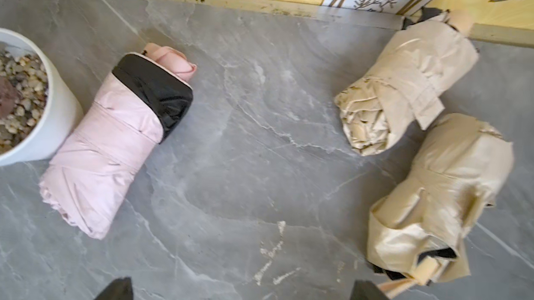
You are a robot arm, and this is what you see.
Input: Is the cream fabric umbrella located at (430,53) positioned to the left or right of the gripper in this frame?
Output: right
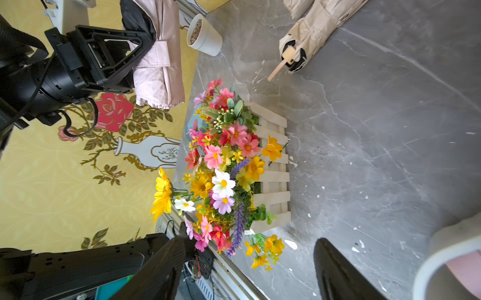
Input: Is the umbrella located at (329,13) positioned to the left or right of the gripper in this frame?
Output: right
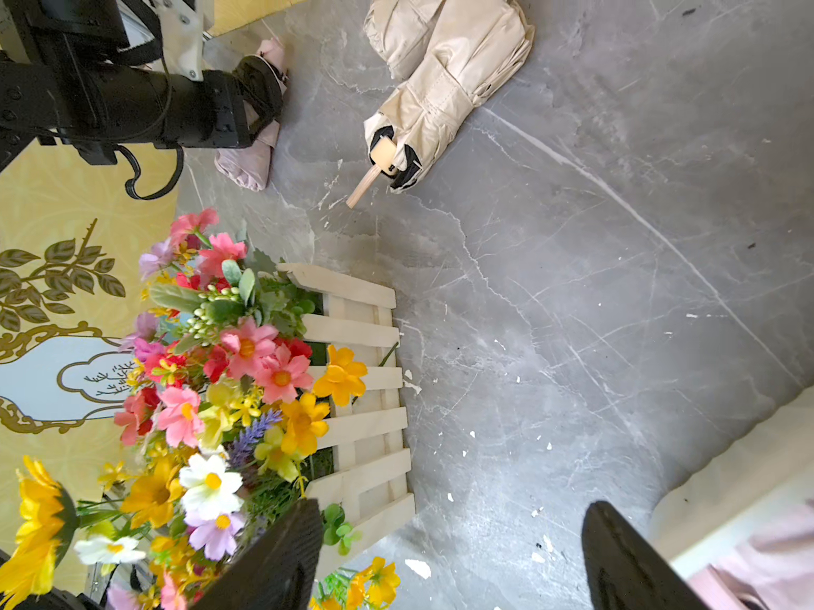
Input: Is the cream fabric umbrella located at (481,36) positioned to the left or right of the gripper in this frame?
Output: right
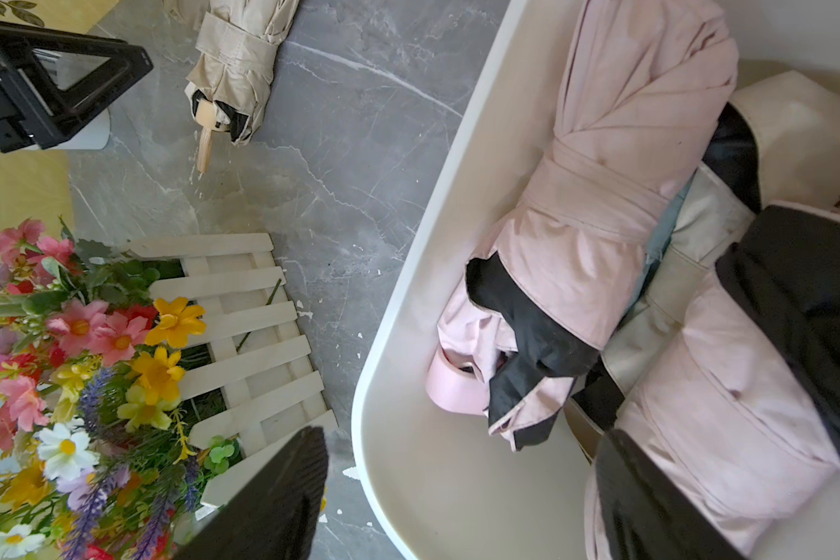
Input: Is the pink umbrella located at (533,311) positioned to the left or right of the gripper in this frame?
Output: right
